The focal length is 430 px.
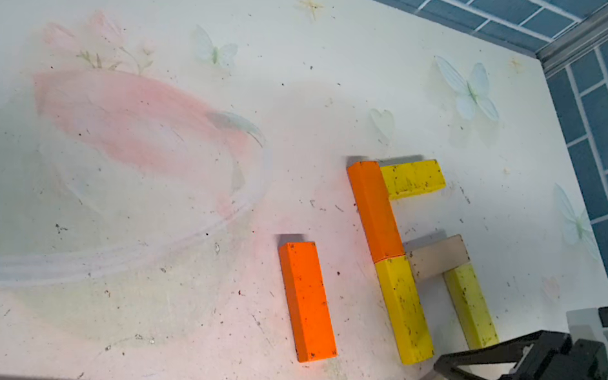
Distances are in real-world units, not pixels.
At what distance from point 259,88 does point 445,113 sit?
0.262 metres

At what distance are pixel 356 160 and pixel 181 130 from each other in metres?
0.180

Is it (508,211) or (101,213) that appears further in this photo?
(508,211)

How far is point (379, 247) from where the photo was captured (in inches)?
15.78

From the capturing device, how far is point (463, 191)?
53.5 cm

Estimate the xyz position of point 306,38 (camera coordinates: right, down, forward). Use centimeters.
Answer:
(-0.2, -13.6, 46.6)

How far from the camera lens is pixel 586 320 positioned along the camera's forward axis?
0.340m

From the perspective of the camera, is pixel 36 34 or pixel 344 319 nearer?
pixel 36 34

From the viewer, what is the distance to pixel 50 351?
0.229 metres

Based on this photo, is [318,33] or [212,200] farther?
[318,33]

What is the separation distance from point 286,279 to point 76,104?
7.66 inches

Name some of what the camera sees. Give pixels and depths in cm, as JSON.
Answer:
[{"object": "orange bar", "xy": [374, 208], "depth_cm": 41.1}, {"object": "tan crossbar", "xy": [437, 259], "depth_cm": 44.1}, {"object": "yellow bar", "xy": [404, 308], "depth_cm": 38.8}, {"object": "yellow cap", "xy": [410, 178], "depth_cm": 45.8}]

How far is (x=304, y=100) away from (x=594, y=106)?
531 mm

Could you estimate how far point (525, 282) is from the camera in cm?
54.9

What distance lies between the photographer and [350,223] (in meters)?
0.410

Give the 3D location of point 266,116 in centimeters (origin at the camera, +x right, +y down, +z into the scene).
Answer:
(-3.6, -5.8, 39.7)

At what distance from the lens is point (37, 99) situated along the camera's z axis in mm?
282

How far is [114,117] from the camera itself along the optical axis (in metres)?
0.310
